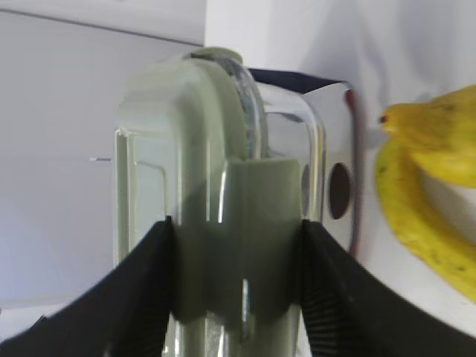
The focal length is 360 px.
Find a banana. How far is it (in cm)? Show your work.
Location: (419, 226)
Endpoints: (401, 243), (441, 215)
Apparent span = sqrt((441 - 401)**2 + (243 - 215)**2) = 49 px
Physical span ~ 3.6 cm
Distance from the camera = focal length * physical span / apparent span = 360 * 3.6 / 49 = 26.4 cm
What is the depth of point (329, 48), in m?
0.435
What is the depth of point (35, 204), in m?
0.977
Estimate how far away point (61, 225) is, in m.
1.003
